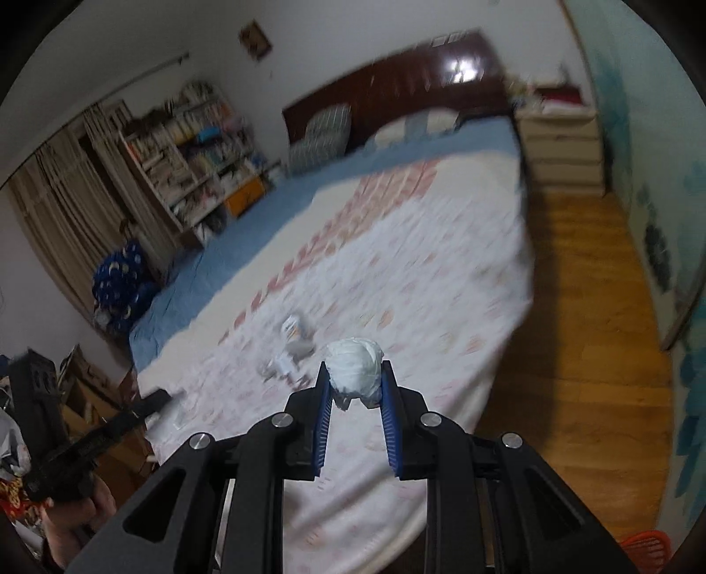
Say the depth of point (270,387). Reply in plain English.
Looks like 40.1 cm.
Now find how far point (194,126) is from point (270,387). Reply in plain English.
Close to 256.3 cm.
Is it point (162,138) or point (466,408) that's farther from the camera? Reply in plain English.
Farther: point (162,138)
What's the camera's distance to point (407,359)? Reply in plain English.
32.7 cm or so.
